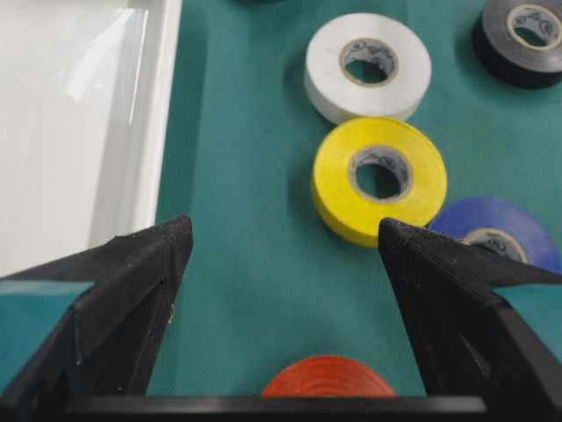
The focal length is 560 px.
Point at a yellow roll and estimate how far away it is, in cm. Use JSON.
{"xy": [387, 142], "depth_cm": 31.4}
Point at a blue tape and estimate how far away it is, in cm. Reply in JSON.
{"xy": [471, 214], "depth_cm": 30.1}
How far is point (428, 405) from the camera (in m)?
0.084
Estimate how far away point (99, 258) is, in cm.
12.1
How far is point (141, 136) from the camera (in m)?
0.292
